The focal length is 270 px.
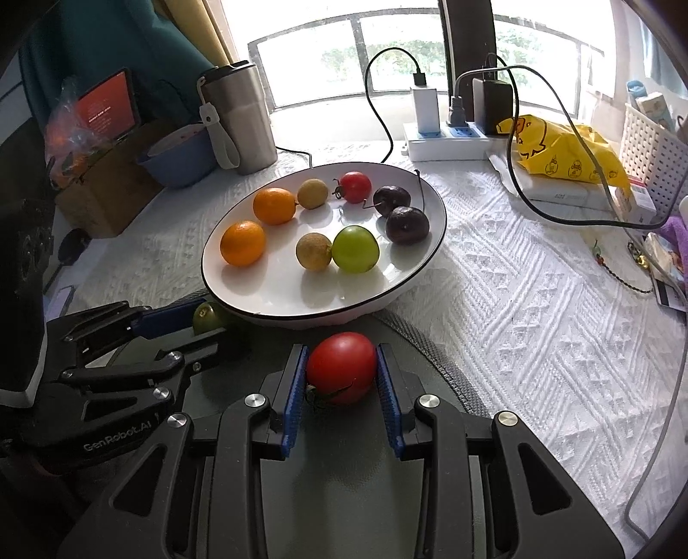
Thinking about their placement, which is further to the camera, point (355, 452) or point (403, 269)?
point (403, 269)

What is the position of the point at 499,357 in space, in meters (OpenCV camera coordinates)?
(0.086, 0.042, 0.120)

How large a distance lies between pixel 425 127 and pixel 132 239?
43.2 cm

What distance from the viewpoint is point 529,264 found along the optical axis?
15.2cm

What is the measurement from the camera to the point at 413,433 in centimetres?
6.8

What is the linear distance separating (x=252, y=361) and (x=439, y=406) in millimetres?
114

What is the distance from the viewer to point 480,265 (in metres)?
0.162

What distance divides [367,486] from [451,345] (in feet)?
0.282

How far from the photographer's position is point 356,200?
0.220 meters

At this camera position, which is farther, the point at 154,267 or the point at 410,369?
the point at 154,267

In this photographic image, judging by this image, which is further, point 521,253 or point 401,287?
point 521,253

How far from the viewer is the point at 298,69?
1.411m

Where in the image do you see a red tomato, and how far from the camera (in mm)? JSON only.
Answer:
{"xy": [341, 373], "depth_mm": 102}

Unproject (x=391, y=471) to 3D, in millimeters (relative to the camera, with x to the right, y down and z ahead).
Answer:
(23, 87, 97)

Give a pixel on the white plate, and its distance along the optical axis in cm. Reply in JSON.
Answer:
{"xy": [412, 274], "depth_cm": 12.6}

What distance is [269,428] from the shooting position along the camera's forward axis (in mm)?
70

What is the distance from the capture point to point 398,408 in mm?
75

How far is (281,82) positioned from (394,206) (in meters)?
1.991

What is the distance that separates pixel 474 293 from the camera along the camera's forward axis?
0.492 ft
